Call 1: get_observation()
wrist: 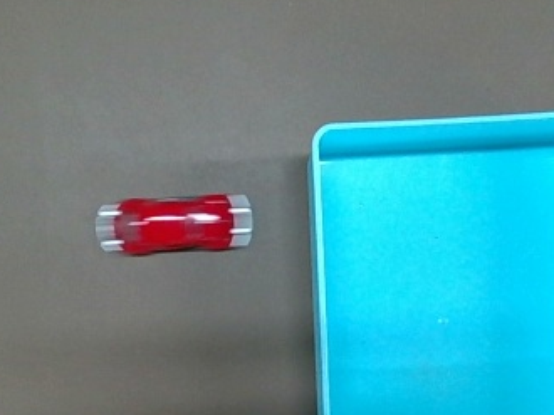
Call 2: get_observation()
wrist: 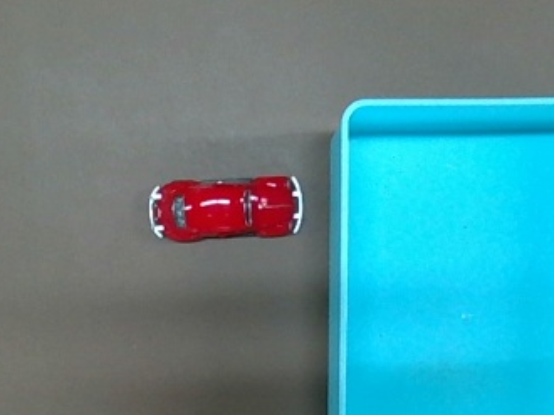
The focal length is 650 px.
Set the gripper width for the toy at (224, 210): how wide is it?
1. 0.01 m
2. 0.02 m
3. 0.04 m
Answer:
3. 0.04 m
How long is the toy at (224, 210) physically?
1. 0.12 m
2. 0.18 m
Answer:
1. 0.12 m
